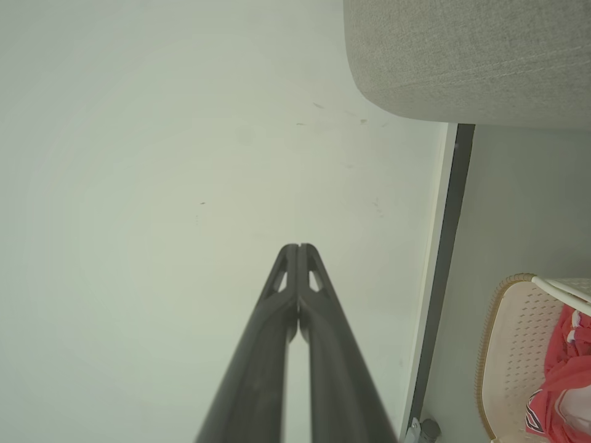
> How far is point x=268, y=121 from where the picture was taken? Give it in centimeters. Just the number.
64.6
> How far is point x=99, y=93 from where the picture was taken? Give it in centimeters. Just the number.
59.0
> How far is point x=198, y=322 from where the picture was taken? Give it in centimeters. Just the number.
76.8
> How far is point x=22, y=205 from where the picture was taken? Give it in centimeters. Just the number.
62.7
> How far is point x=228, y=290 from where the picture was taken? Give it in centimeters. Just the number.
75.3
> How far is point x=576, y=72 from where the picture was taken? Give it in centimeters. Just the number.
14.3
